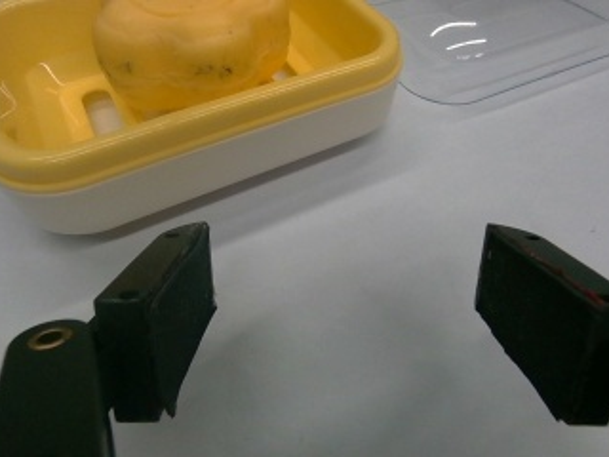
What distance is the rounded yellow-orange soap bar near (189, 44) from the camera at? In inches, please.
About 5 in

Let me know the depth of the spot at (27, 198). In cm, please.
About 11 cm

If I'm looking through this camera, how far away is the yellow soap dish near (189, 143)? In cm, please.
About 11 cm

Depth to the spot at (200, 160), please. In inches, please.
About 5 in

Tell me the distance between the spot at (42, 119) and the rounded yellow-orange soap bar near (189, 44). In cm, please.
About 6 cm

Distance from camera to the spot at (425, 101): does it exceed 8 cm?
Yes

